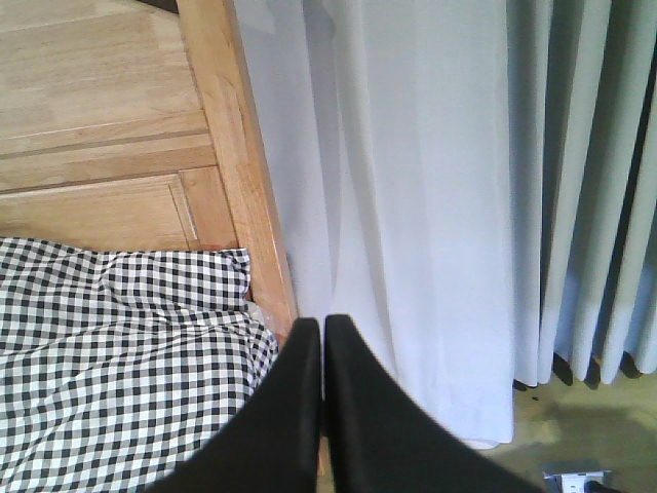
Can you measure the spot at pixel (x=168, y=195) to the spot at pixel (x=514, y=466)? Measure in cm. 90.6 centimeters
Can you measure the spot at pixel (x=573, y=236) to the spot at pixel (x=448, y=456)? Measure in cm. 114.8 centimeters
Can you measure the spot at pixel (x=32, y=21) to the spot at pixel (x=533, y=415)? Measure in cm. 124.0 centimeters
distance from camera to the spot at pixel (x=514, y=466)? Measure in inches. 42.9 inches
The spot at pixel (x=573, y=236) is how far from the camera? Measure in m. 1.086 meters
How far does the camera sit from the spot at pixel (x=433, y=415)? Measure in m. 1.028 meters
